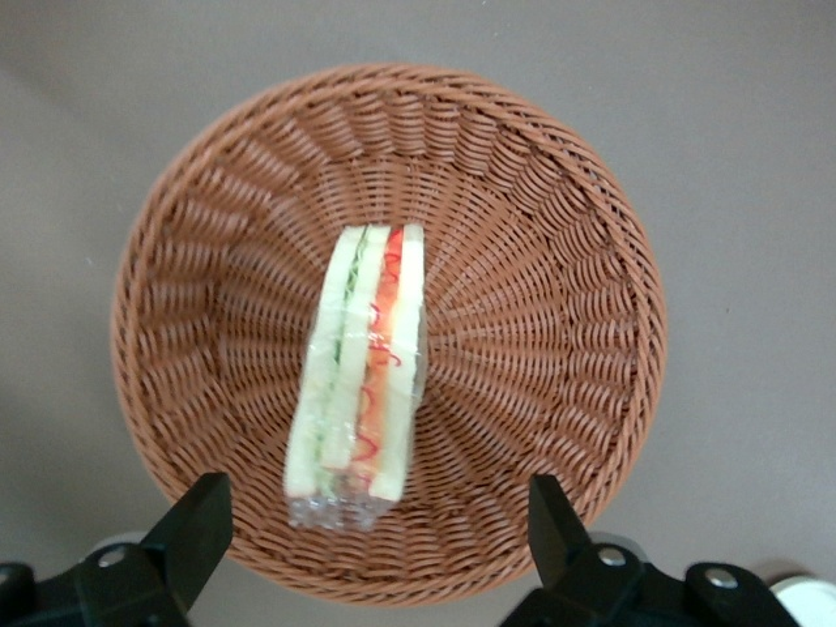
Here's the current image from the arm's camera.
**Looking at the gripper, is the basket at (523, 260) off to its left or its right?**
right

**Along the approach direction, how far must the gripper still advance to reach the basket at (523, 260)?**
15.1 centimetres

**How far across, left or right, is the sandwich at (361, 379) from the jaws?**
left 1.4 centimetres

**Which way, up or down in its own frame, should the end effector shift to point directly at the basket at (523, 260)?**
up

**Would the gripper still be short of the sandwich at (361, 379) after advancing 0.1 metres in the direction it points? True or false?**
false

